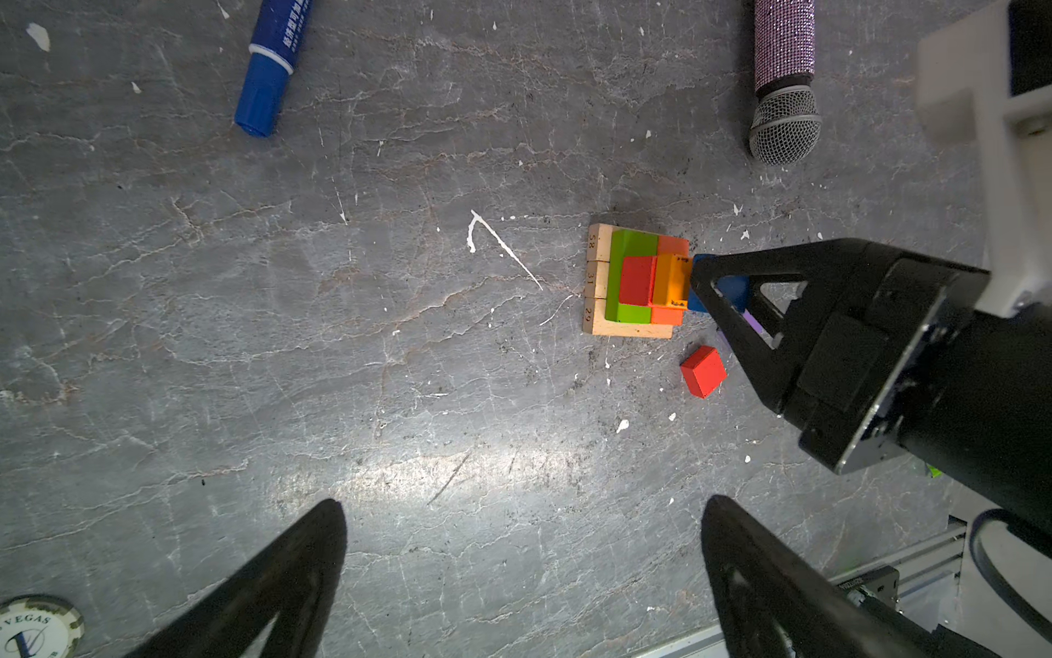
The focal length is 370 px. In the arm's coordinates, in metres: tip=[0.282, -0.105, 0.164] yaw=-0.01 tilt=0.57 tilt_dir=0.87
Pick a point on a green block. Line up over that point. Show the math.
Green block: at (629, 245)
Going straight down, the gripper lands at: (430, 386)
Gap right in the picture ≈ 0.130 m
Gap up in the picture ≈ 0.086 m
Picture right, in the arm's axes = (cos(yaw), sin(yaw)) = (cos(-0.01), sin(-0.01)) = (1.000, -0.010)
Picture up, in the arm's axes = (-sin(yaw), cos(yaw)) = (0.010, 1.000)
Move = gap right · picture right + gap up · picture up = 0.130 · (1.000, -0.010) + 0.086 · (0.010, 1.000) = (0.131, 0.085) m
New position = tip + move = (0.282, -0.105) + (0.131, 0.085) = (0.413, -0.020) m
Length of the move = √(0.131² + 0.085²) = 0.156 m
Lined up to begin with (within 0.02 m)? 0.156 ≥ 0.02, so no
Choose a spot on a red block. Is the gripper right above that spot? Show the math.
Red block: at (636, 280)
Going straight down, the gripper lands at: (430, 386)
Gap right in the picture ≈ 0.122 m
Gap up in the picture ≈ 0.063 m
Picture right, in the arm's axes = (cos(yaw), sin(yaw)) = (cos(-0.01), sin(-0.01)) = (1.000, -0.010)
Picture up, in the arm's axes = (-sin(yaw), cos(yaw)) = (0.010, 1.000)
Move = gap right · picture right + gap up · picture up = 0.122 · (1.000, -0.010) + 0.063 · (0.010, 1.000) = (0.123, 0.062) m
New position = tip + move = (0.282, -0.105) + (0.123, 0.062) = (0.405, -0.043) m
Length of the move = √(0.123² + 0.062²) = 0.138 m
Lined up (within 0.02 m)? 0.138 ≥ 0.02, so no
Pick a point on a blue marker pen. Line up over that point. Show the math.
Blue marker pen: at (273, 62)
Going straight down, the gripper lands at: (430, 386)
Gap right in the picture ≈ -0.078 m
Gap up in the picture ≈ 0.160 m
Picture right, in the arm's axes = (cos(yaw), sin(yaw)) = (cos(-0.01), sin(-0.01)) = (1.000, -0.010)
Picture up, in the arm's axes = (-sin(yaw), cos(yaw)) = (0.010, 1.000)
Move = gap right · picture right + gap up · picture up = -0.078 · (1.000, -0.010) + 0.160 · (0.010, 1.000) = (-0.076, 0.161) m
New position = tip + move = (0.282, -0.105) + (-0.076, 0.161) = (0.206, 0.056) m
Length of the move = √((-0.076)² + 0.161²) = 0.178 m
Lined up to begin with (within 0.02 m)? 0.178 ≥ 0.02, so no
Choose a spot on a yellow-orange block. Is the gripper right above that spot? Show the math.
Yellow-orange block: at (672, 281)
Going straight down, the gripper lands at: (430, 386)
Gap right in the picture ≈ 0.126 m
Gap up in the picture ≈ 0.061 m
Picture right, in the arm's axes = (cos(yaw), sin(yaw)) = (cos(-0.01), sin(-0.01)) = (1.000, -0.010)
Picture up, in the arm's axes = (-sin(yaw), cos(yaw)) = (0.010, 1.000)
Move = gap right · picture right + gap up · picture up = 0.126 · (1.000, -0.010) + 0.061 · (0.010, 1.000) = (0.127, 0.060) m
New position = tip + move = (0.282, -0.105) + (0.127, 0.060) = (0.409, -0.045) m
Length of the move = √(0.127² + 0.060²) = 0.140 m
Lined up (within 0.02 m)? 0.140 ≥ 0.02, so no
